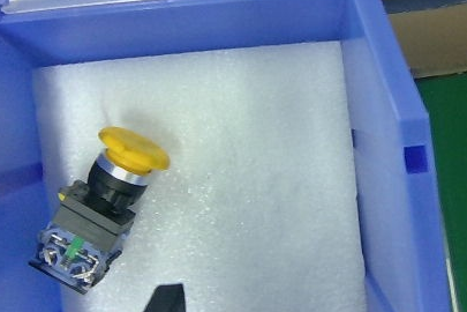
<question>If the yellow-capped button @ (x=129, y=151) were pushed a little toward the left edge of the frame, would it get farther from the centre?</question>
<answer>Yes</answer>
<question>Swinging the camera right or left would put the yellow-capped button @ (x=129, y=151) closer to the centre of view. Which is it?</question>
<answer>Left</answer>
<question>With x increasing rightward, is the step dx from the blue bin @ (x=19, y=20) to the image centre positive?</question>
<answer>Yes</answer>
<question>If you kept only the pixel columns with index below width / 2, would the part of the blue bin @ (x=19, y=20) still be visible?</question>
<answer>Yes</answer>
